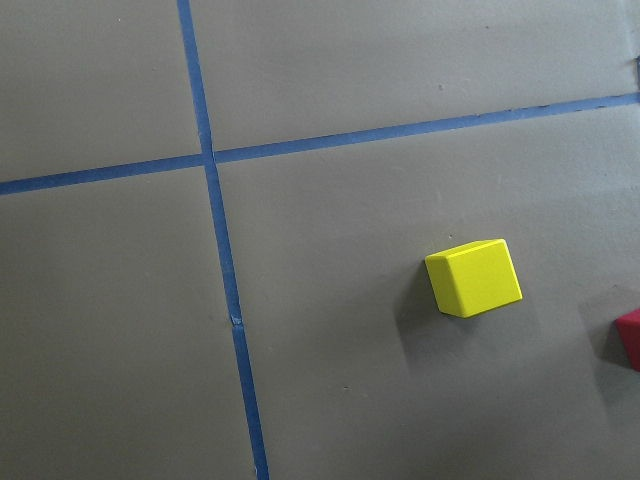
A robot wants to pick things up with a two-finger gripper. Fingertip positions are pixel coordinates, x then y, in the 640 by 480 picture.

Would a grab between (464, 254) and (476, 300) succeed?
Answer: No

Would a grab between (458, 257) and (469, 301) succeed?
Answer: No

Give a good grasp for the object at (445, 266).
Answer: [[447, 227], [480, 331]]

